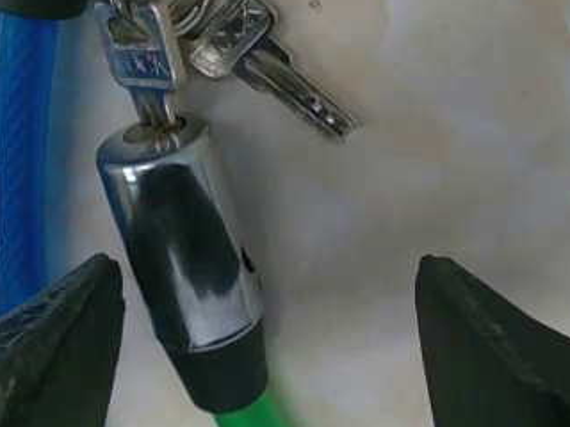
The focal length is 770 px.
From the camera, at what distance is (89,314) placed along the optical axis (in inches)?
4.82

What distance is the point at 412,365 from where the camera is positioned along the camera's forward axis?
172mm

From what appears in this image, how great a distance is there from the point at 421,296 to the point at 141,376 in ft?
0.223

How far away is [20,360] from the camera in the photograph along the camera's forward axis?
3.71 inches

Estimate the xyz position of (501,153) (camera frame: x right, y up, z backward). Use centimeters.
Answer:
(4.2, 1.2, -14.8)

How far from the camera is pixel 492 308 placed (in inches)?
4.52

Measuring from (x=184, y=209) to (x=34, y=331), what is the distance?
39 mm

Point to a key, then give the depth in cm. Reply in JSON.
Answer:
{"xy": [141, 70], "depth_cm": 13.4}

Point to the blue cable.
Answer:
(16,162)

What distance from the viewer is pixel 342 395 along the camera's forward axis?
176mm

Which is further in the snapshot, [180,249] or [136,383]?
[136,383]

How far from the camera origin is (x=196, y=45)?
0.138m

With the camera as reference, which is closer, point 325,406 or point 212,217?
point 212,217

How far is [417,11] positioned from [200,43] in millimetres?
39

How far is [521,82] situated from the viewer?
14.1 cm

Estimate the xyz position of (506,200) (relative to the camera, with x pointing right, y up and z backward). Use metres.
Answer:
(0.044, 0.003, -0.152)

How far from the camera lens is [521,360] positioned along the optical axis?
0.309 feet

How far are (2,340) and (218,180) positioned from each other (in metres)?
0.051

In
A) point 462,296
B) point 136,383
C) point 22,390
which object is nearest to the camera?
point 22,390
